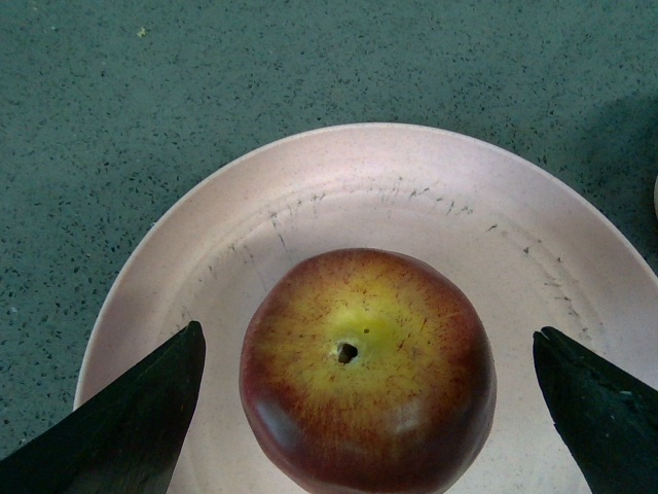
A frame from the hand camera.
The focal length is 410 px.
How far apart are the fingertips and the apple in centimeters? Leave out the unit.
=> 0.9
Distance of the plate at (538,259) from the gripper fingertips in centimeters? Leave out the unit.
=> 12.1
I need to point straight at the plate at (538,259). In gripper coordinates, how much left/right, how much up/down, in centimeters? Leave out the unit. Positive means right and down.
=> [8.6, 2.6]
